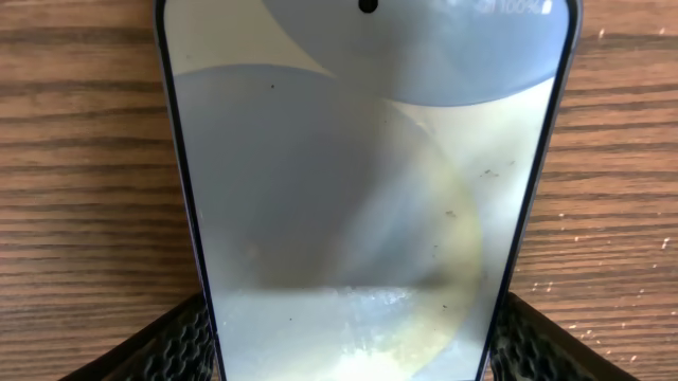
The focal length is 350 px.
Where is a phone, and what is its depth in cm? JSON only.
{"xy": [363, 109], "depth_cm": 6.9}
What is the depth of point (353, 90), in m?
0.07
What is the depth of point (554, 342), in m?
0.07
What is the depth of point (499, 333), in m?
0.09
